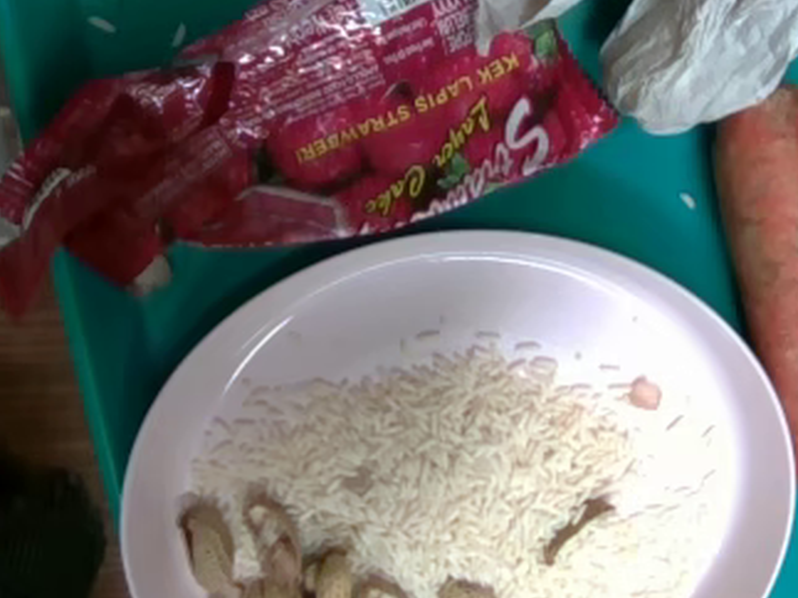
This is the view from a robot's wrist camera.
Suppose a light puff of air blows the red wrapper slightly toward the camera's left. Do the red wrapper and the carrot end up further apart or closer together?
Further apart.
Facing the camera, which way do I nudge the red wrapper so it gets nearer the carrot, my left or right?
Left.
